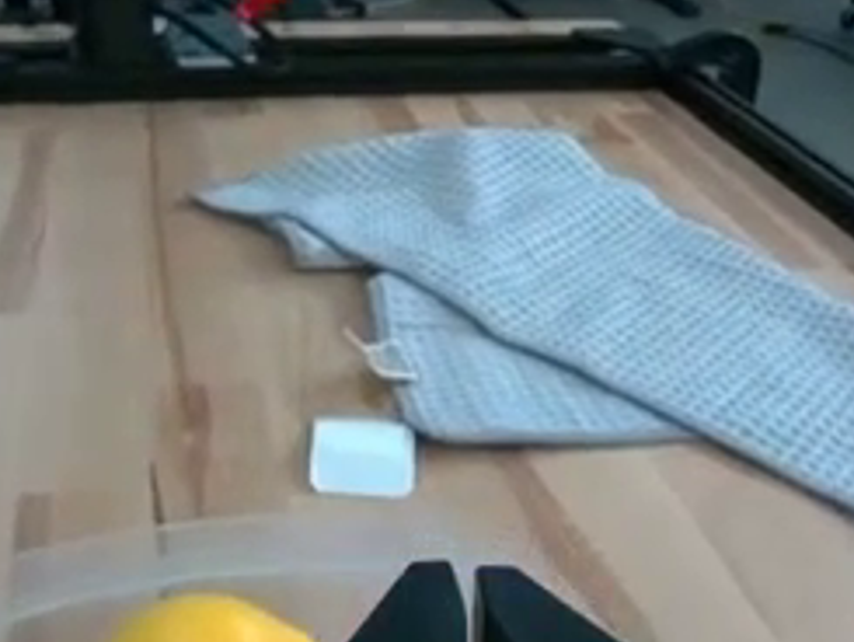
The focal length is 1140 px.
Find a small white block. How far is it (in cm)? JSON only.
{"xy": [364, 444], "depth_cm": 40.7}
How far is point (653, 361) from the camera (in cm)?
46.0
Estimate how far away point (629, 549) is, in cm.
36.8
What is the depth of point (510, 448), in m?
0.413
